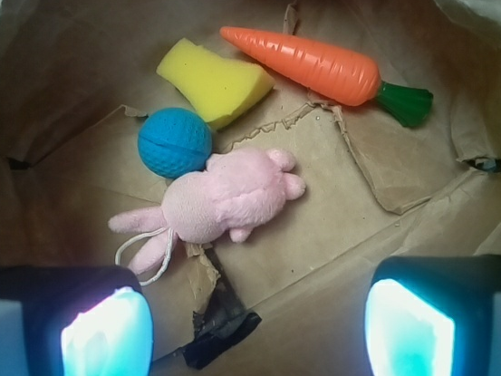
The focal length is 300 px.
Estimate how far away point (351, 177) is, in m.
0.180
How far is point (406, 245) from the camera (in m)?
0.165
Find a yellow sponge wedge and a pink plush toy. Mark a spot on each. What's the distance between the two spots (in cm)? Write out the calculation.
Yellow sponge wedge: pixel (215, 81), depth ≈ 17.0 cm
Pink plush toy: pixel (226, 202), depth ≈ 15.0 cm
Offset in the image plane ≈ 6.8 cm
Depth offset = 17.0 − 15.0 = 2.0 cm
Total distance = √(offset in the image plane² + depth offset²) = √(6.8² + 2.0²) = 7.1 cm
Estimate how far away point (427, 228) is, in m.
0.160
